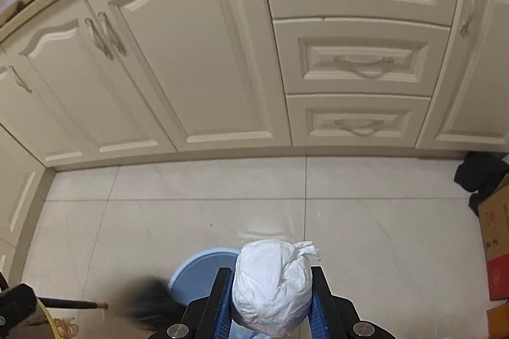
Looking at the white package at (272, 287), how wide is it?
0.028 m

